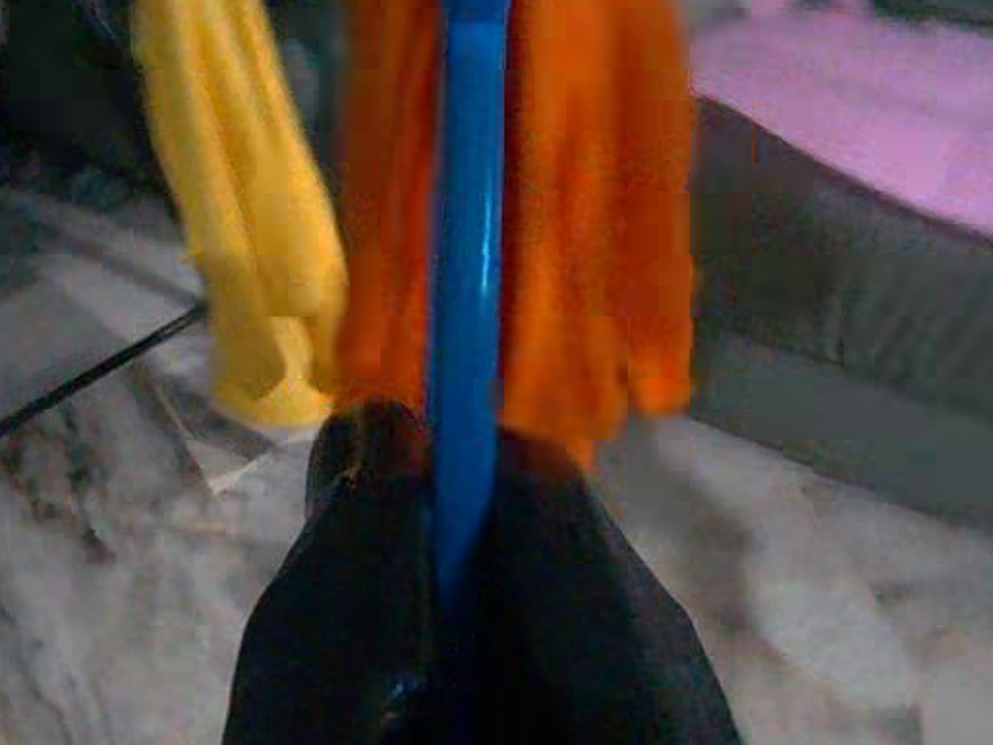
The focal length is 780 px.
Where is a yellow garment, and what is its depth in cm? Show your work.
Location: (236, 159)
Endpoints: (175, 192), (316, 169)
Size in pixels = √((316 - 175)² + (192 - 169)²) = 143 px
Real size ≈ 11.5 cm
Depth = focal length · real size / size in pixels = 780 · 11.5 / 143 = 62.7 cm
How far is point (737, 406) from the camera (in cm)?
89.7
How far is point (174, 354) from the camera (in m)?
1.110
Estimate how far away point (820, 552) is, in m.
0.867
